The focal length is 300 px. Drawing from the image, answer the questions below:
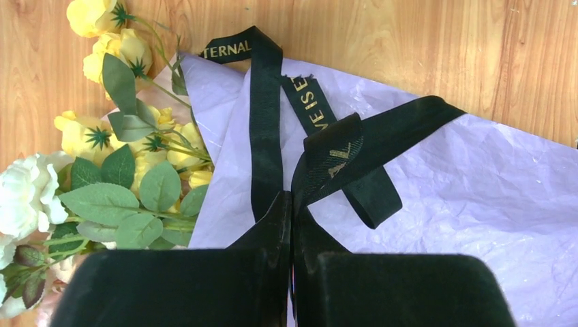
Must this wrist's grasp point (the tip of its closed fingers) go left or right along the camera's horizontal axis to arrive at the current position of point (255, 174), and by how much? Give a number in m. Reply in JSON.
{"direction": "left", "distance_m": 0.028}

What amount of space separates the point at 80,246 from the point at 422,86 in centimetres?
33.6

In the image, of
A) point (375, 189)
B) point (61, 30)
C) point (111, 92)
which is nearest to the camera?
point (375, 189)

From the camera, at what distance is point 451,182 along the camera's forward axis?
22.3 centimetres

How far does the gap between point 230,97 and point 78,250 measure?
19.3 cm

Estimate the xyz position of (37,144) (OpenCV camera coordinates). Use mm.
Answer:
(-287, -24, 325)

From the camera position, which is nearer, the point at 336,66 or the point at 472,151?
the point at 472,151

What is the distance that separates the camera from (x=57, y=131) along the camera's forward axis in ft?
1.047

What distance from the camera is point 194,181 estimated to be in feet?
0.848

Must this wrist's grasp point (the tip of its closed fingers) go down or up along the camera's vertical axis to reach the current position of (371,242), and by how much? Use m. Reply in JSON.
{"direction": "down", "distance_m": 0.042}

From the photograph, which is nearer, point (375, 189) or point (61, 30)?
point (375, 189)

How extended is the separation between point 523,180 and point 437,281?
9.39 inches

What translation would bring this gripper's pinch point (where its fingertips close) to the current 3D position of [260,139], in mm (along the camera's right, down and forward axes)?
(-25, -39, 75)

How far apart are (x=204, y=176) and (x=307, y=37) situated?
15.9 cm

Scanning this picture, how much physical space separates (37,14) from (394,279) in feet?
1.431

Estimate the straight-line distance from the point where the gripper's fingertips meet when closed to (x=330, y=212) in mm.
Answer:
93

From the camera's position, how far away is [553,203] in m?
0.214

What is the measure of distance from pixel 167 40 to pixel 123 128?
11.5 centimetres

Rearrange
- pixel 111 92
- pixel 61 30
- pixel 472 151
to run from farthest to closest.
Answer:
1. pixel 61 30
2. pixel 111 92
3. pixel 472 151

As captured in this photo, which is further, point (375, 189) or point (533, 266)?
point (533, 266)

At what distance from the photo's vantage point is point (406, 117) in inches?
6.01

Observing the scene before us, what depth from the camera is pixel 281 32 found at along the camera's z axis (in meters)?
0.276

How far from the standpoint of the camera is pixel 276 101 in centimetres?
22.3

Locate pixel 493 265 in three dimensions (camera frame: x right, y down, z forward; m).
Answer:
(0.153, 0.076, 0.222)

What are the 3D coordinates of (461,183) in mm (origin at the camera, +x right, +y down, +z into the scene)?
(127, 13, 222)

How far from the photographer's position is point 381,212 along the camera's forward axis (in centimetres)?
19.8

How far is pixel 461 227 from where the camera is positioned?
0.744 ft
